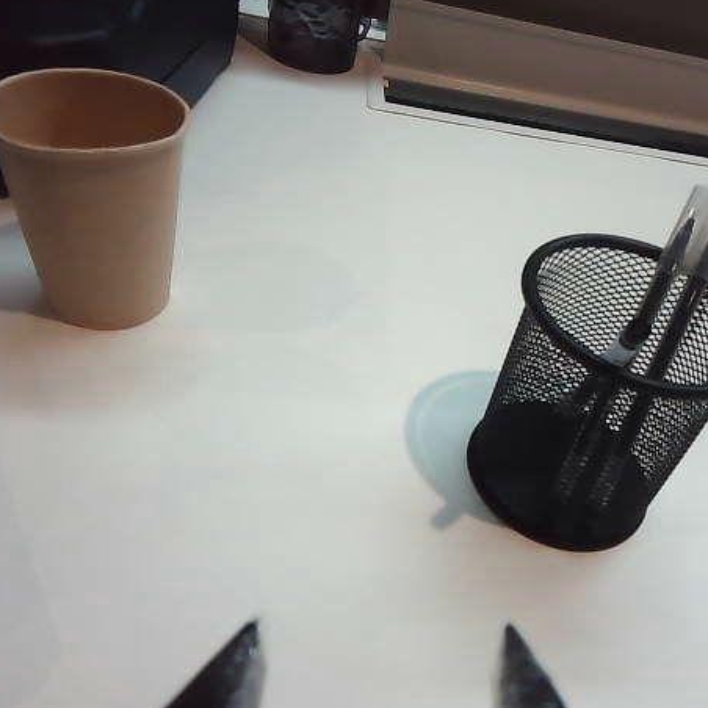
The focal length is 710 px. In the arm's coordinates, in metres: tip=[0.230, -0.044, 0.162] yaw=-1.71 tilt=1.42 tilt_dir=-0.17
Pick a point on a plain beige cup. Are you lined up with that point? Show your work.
Plain beige cup: at (93, 196)
Going straight down, the gripper lands: below the image
Error right in the image ~ -0.122 m
Error up in the image ~ 0.203 m
Image right, in the arm's axes = (cos(yaw), sin(yaw)) = (cos(-1.71), sin(-1.71)) = (-0.139, -0.990)
Image up, in the arm's axes = (-sin(yaw), cos(yaw)) = (0.990, -0.139)
Move = error right * image right + error up * image up = -0.122 * (-0.139, -0.990) + 0.203 * (0.990, -0.139) = (0.218, 0.093) m
Goal = tip + move = (0.230, -0.044) + (0.218, 0.093) = (0.448, 0.049) m
Distance to move = sqrt(0.218**2 + 0.093**2) = 0.237 m
Lined up (within 0.02 m)? 0.237 >= 0.02, so no
